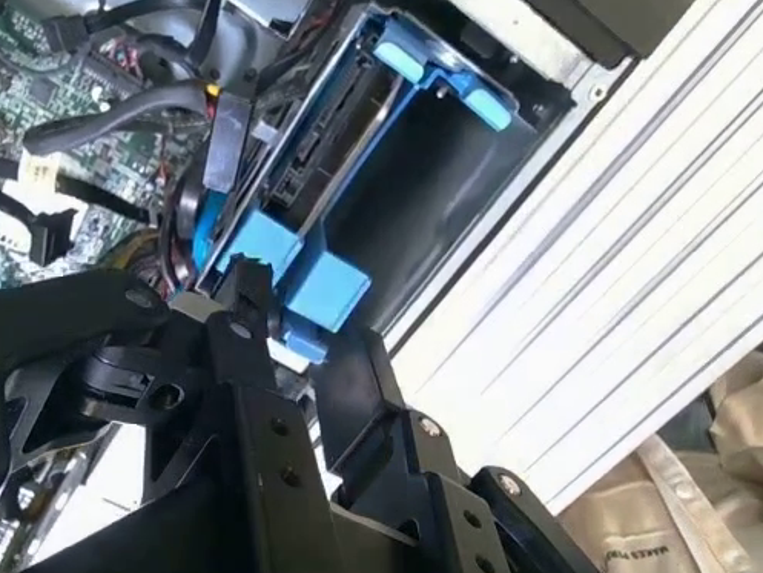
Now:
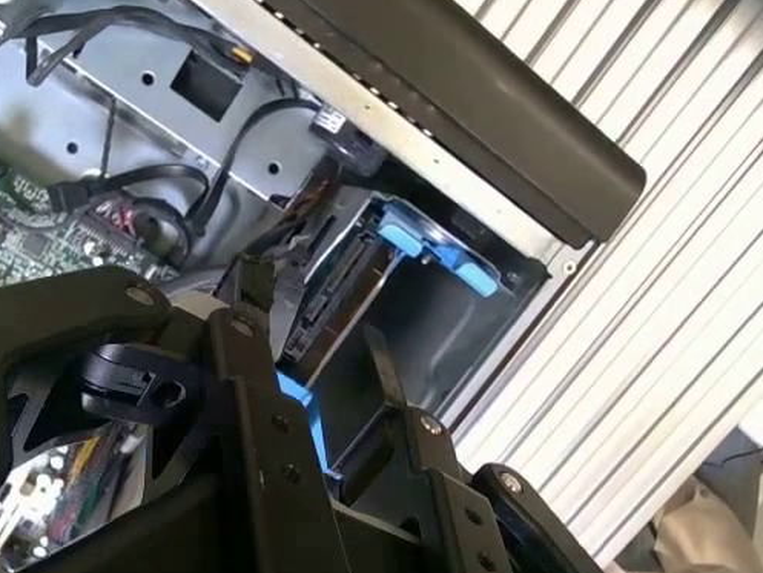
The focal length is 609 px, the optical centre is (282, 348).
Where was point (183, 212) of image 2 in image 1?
[187, 48]
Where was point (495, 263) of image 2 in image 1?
[511, 90]
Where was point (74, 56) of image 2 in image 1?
out of view
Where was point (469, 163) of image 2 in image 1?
out of view
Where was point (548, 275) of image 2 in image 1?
[573, 103]
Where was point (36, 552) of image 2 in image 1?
hidden
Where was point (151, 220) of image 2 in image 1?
[162, 62]
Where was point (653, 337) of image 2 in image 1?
[726, 195]
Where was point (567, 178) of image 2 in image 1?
out of view
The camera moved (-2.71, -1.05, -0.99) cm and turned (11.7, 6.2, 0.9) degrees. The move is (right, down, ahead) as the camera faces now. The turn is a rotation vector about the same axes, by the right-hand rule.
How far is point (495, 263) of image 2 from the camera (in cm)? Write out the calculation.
Same point in image 1: (511, 90)
Lens distortion: small
Without the rotation = (511, 90) rotated by (-11.7, -6.2, -0.9) degrees = (424, 230)
Shift in x = 424 − 495 = -71 px
Pixels from centre = 424 − 282 = 142 px
Depth = (focal length × move right − pixels from centre × move ahead) ÷ shift = (609 × (-2.71) − 142 × (-0.99)) ÷ (-71) = (-1650.39 − (-140.58)) ÷ (-71) = -1509.81 ÷ (-71) = 21.3 cm
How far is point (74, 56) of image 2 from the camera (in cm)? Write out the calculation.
Same point in image 1: out of view, so can't triangulate
Estimated depth ≈ 23.4 cm
